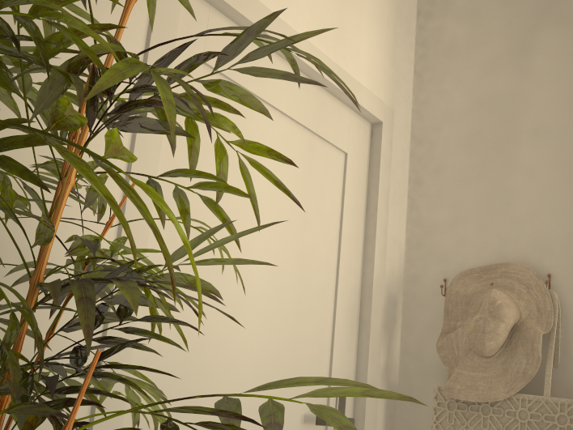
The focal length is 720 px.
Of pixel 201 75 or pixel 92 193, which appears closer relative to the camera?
pixel 92 193

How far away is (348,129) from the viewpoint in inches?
80.3

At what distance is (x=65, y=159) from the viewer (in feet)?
1.51

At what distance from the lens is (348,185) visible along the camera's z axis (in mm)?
2012

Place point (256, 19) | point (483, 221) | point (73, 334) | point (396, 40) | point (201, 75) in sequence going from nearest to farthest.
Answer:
point (73, 334), point (201, 75), point (256, 19), point (483, 221), point (396, 40)

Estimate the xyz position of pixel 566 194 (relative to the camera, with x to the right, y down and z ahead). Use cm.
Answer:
(77, -6, 193)

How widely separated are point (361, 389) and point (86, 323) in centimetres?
25

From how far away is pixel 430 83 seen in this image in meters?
2.30

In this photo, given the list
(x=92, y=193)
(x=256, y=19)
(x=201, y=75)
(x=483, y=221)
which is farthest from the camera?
(x=483, y=221)

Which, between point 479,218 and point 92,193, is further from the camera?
point 479,218

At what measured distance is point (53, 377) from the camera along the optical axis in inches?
25.7

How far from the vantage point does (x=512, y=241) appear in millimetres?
1985

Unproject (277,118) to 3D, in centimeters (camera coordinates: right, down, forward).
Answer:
(-2, -24, 179)

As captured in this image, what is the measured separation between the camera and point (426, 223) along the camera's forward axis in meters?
2.16

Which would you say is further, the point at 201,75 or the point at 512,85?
the point at 512,85

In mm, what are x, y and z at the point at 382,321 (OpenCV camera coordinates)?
(273, 304, 2021)

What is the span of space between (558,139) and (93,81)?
162 centimetres

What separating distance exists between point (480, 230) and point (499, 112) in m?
0.37

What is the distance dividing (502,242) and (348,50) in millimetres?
694

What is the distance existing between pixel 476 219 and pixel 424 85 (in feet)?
1.65

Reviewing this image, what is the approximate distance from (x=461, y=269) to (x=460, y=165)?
322 mm

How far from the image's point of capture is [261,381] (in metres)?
1.64

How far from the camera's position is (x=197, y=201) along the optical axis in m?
1.53
